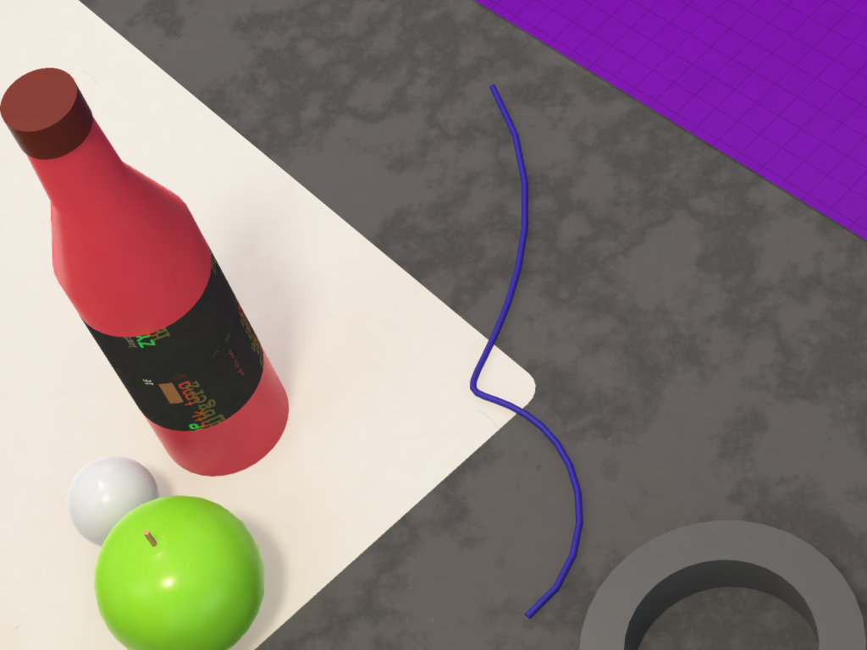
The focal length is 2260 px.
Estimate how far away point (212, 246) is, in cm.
107.5
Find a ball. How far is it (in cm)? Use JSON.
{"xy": [107, 495], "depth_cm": 96.3}
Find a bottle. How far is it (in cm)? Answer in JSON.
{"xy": [147, 286], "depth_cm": 88.8}
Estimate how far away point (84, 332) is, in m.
1.064
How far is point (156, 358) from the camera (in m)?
0.923
